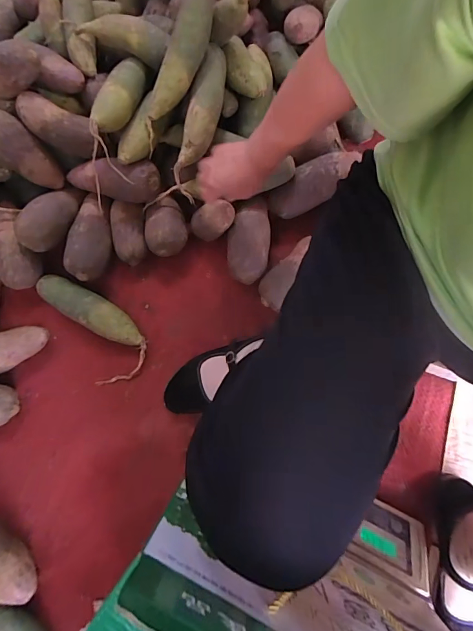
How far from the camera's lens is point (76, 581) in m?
0.660

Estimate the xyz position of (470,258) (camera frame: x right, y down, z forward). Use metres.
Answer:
(0.156, -0.041, 0.253)

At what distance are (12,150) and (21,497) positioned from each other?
1.885ft

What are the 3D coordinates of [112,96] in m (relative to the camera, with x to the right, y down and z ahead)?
(-0.193, -0.347, 0.550)

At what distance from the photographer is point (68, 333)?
0.706m

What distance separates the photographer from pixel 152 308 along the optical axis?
710 millimetres

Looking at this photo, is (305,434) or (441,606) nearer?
(305,434)

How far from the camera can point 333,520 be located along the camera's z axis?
0.906ft

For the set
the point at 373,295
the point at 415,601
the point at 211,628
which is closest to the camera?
the point at 211,628

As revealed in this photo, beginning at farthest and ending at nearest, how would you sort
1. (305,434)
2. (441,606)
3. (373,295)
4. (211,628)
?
(441,606) → (373,295) → (305,434) → (211,628)

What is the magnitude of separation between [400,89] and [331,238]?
16.0 cm

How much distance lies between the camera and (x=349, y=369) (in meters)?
0.351

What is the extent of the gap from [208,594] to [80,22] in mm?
792

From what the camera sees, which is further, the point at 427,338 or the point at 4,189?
the point at 4,189

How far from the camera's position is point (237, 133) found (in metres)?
0.652

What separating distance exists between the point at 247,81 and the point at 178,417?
1.935ft

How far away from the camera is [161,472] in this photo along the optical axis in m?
0.682

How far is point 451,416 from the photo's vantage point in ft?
2.226

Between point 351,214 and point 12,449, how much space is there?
0.668 metres

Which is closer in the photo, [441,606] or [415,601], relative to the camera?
[415,601]

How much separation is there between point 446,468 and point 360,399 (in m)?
0.453

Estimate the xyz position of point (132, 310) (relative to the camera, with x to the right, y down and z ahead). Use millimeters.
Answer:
(-193, -19, 702)

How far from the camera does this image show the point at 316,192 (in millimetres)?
653
